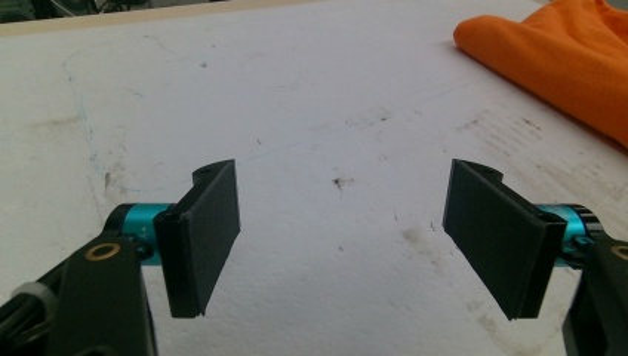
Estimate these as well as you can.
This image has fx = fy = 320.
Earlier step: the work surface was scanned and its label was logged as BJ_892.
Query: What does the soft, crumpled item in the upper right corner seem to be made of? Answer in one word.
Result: Fabric
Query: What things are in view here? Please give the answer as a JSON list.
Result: ["gripper fingers", "white table surface", "orange cloth"]
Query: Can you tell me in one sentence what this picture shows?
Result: Two black gripper fingers with blue-green parts are held open over a scuffed white surface, with an orange cloth in the upper right corner.
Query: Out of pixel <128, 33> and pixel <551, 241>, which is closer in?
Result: pixel <551, 241>
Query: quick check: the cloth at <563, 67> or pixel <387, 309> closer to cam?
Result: pixel <387, 309>
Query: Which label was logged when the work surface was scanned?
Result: It was BJ_892.
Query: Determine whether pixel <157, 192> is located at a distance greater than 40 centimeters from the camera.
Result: no
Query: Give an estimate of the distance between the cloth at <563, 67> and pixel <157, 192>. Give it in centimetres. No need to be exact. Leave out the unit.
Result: 31
